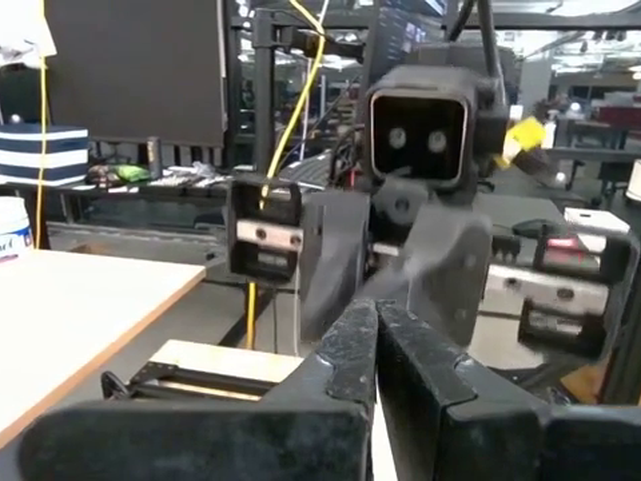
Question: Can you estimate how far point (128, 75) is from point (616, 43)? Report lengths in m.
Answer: 3.48 metres

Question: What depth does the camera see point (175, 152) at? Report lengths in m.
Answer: 3.21 metres

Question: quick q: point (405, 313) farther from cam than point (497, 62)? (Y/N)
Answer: N

